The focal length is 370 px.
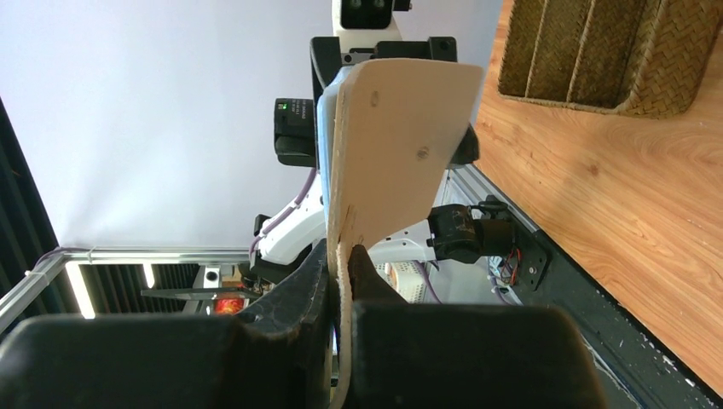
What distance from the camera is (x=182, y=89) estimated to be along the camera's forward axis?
2.404ft

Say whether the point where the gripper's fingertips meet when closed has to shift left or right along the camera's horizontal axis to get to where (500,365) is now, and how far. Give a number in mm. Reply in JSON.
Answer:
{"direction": "right", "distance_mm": 18}

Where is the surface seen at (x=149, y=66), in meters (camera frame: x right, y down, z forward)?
(-0.405, -0.264, 0.706)

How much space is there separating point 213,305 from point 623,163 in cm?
84.4

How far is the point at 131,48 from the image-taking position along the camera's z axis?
0.688m

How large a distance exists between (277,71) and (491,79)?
0.421m

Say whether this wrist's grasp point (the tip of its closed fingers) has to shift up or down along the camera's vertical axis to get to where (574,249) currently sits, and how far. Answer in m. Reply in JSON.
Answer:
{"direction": "down", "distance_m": 0.043}

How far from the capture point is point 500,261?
2.096 ft

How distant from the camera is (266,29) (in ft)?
2.286

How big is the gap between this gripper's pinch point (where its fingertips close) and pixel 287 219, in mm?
360

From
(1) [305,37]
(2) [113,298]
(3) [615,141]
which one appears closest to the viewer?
(3) [615,141]

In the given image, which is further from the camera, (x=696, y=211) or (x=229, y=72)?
(x=229, y=72)

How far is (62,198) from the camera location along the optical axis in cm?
81.2

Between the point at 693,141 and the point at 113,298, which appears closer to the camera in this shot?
the point at 693,141

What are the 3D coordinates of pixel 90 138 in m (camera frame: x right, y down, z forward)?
(-0.558, -0.134, 0.757)

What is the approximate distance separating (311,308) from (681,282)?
40.9cm

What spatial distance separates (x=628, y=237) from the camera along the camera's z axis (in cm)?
39.4

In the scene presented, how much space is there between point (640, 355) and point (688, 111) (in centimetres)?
24.8

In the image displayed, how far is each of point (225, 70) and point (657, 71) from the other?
681mm

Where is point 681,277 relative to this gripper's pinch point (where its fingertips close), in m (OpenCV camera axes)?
(0.309, 0.052, 0.190)

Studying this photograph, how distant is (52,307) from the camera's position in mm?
2438

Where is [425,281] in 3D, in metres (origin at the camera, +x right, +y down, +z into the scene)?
(0.188, 0.222, 1.023)

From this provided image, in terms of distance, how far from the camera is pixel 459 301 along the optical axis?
81.8cm

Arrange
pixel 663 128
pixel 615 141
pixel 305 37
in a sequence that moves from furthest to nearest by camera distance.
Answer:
1. pixel 305 37
2. pixel 615 141
3. pixel 663 128

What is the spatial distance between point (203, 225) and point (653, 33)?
2.871 ft

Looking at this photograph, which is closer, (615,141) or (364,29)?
(364,29)

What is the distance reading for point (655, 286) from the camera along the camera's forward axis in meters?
0.364
